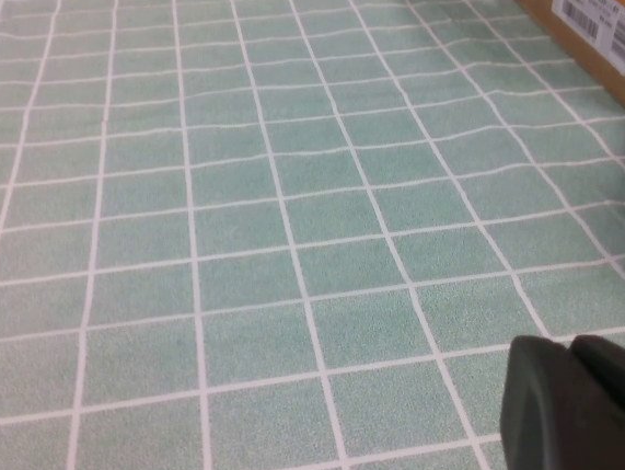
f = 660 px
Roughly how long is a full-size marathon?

A marathon is about 42.2 kilometres, or 26.2 miles, long.

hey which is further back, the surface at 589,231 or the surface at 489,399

That would be the surface at 589,231.

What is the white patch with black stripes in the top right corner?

It looks like a printed barcode label stuck on a brown surface.

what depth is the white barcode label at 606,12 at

It's 41.9 centimeters away.

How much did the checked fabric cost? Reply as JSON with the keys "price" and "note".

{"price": null, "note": "The photo doesn't show what the fabric cost, so I can't tell."}

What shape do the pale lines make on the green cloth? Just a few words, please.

Squares in a grid

